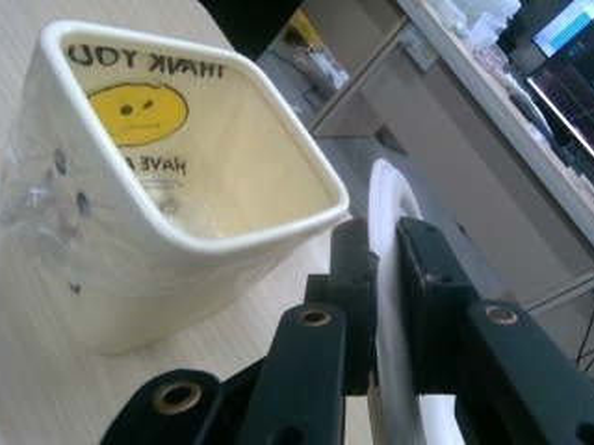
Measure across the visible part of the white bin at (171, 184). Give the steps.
Actual size: about 19.5 cm
Edges: (24, 240), (267, 79)
Size in the image = sqrt((267 - 24)^2 + (240 - 79)^2) = 291 px
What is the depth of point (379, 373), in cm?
7.8
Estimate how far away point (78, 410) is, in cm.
24.2
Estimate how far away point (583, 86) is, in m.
1.629
